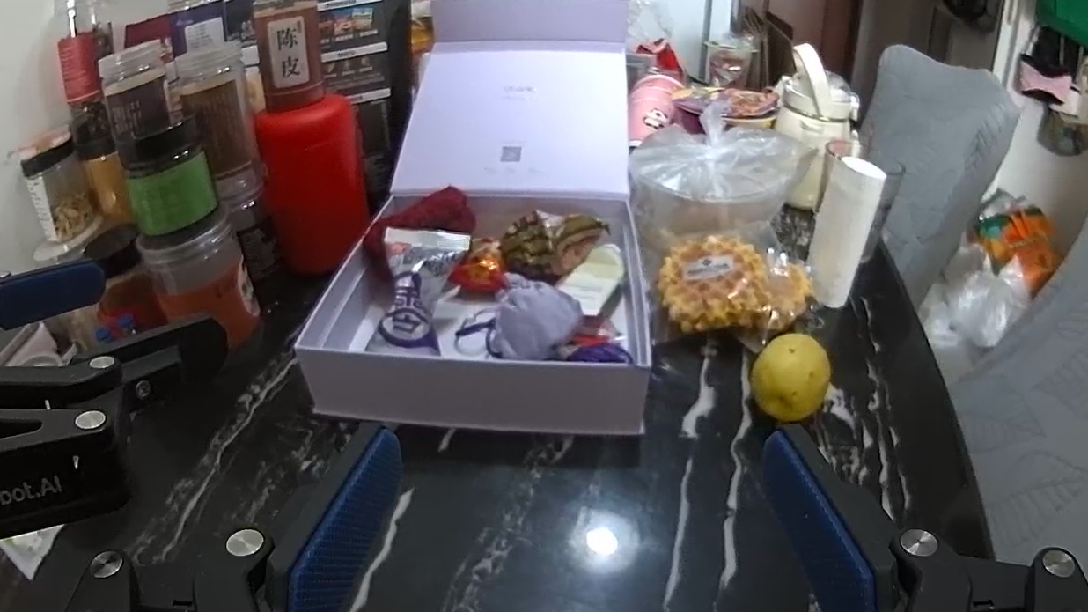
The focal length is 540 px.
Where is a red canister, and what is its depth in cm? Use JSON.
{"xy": [307, 180], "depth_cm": 41.7}
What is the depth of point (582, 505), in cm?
28.8
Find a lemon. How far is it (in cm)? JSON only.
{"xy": [788, 375], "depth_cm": 31.7}
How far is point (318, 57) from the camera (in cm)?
40.6
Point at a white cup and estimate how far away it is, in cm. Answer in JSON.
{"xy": [848, 227], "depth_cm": 41.2}
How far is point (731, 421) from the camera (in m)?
0.343
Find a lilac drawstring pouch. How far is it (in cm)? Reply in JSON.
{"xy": [531, 325], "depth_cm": 35.8}
